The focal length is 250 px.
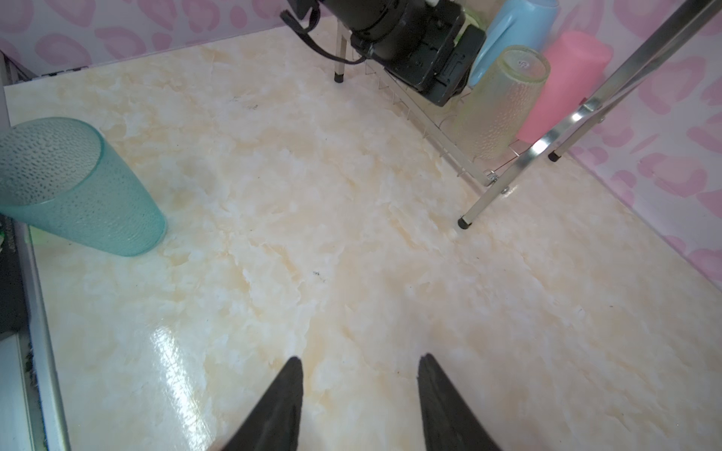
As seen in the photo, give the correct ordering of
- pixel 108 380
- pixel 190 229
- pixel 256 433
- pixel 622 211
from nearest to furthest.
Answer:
1. pixel 256 433
2. pixel 108 380
3. pixel 190 229
4. pixel 622 211

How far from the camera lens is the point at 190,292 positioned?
0.264 meters

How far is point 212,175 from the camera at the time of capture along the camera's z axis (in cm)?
32.6

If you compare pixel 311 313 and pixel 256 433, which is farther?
pixel 311 313

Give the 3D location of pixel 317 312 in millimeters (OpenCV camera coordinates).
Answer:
(-44, 87, 272)

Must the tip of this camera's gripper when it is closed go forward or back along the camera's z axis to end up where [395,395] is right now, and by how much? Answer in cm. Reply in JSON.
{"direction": "forward", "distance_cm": 15.5}

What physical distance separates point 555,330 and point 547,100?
0.849ft

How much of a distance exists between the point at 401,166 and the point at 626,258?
344mm

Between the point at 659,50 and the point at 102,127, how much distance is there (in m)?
0.586

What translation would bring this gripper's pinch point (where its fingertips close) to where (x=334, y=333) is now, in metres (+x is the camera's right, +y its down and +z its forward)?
(-0.025, 0.055, 0.171)

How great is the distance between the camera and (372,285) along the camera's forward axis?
0.961 ft

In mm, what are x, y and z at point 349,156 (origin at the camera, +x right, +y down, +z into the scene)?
(-13, -96, 371)

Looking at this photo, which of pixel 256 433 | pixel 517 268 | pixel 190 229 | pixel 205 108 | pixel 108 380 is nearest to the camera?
pixel 256 433

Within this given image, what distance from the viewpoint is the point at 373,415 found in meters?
0.240

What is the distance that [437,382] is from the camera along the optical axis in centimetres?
7.7

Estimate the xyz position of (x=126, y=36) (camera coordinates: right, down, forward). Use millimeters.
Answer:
(-401, -309, 436)

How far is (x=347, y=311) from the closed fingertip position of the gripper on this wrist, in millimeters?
187

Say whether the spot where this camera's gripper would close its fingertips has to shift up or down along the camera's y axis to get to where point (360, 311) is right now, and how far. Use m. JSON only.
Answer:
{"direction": "down", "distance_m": 0.037}

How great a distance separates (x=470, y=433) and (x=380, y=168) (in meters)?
0.333

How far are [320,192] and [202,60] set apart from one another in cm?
30.6

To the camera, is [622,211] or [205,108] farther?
[622,211]

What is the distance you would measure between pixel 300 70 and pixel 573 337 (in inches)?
21.14

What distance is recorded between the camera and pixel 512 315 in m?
0.301

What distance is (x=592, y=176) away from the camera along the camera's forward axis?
0.423 m

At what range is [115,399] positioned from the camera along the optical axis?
0.719 ft

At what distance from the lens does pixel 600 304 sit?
322 millimetres

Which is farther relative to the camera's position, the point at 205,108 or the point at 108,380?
the point at 205,108
